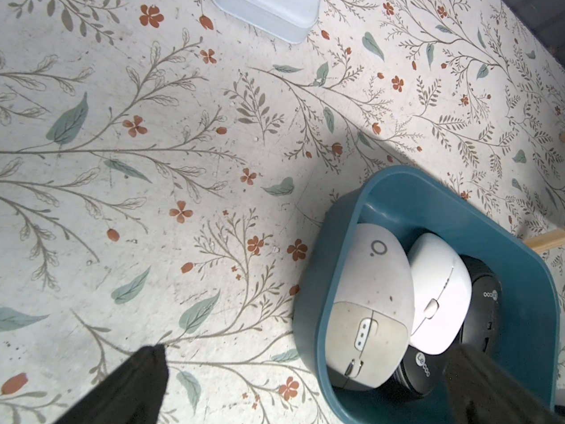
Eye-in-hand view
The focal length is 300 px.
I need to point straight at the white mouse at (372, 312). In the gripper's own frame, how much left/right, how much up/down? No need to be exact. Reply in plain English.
The alignment correction needed for the white mouse at (372, 312) in the gripper's frame is 44 mm to the right and 60 mm down.

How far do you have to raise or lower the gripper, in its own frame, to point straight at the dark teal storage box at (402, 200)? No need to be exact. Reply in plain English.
The up/down move of the end effector in its own frame that lines it up with the dark teal storage box at (402, 200) is 38 mm down.

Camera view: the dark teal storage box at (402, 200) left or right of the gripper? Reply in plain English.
For alignment with the dark teal storage box, the direction of travel is right.

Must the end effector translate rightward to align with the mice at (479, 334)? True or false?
True.

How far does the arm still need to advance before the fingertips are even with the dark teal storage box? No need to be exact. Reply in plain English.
The dark teal storage box lies ahead of the gripper tips, along the gripper axis, by 167 mm.

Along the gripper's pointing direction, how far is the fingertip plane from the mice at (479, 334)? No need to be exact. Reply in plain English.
Along where the gripper points, the separation between its tips and the mice at (479, 334) is 133 mm.

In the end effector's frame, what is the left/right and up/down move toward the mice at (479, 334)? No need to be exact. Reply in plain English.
The sideways and vertical offset from the gripper's axis to the mice at (479, 334) is 167 mm to the right and 154 mm down.

